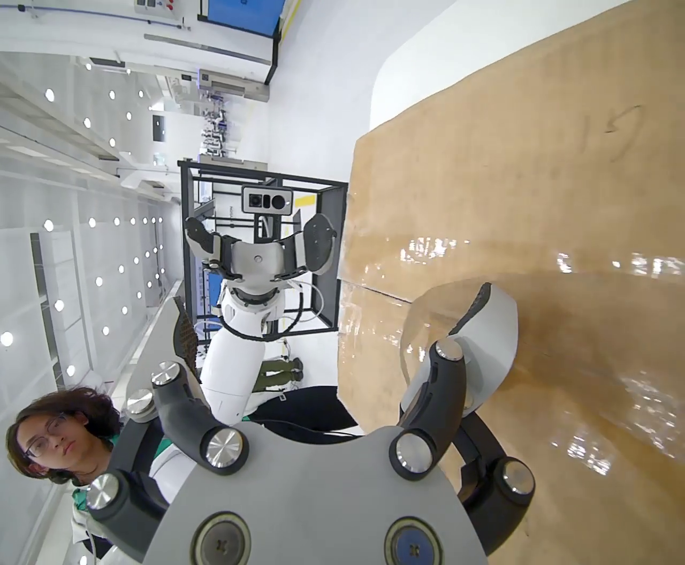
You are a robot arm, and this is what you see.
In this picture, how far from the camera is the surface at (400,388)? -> 0.168 m
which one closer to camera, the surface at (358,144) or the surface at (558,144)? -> The surface at (558,144)
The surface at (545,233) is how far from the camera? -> 0.088 m
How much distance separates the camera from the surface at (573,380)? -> 0.080 m
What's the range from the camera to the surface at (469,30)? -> 0.273 m
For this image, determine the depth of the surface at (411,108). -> 0.149 m
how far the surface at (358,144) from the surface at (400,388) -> 0.185 m
